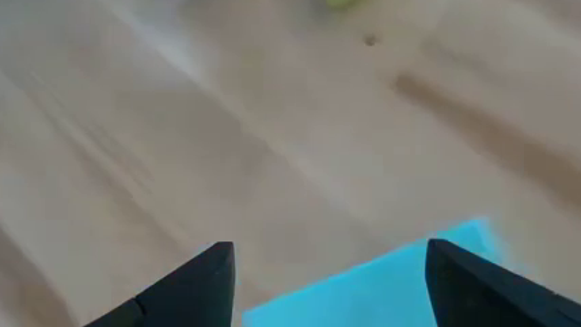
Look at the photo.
When point (x=281, y=16) and the block seen at (x=373, y=303) are compared by distance to the camera, the closer is the block seen at (x=373, y=303).
The estimated depth of point (x=406, y=116) from the camera is 154 mm.
Point (x=340, y=297) sits 144 mm from the camera.
Point (x=44, y=136) lies at roughly 240 mm from the camera.
Out of point (x=177, y=232) and point (x=406, y=297), the one further from the camera is point (x=177, y=232).
Along the camera's viewing axis, point (x=455, y=303) is 88 mm out.
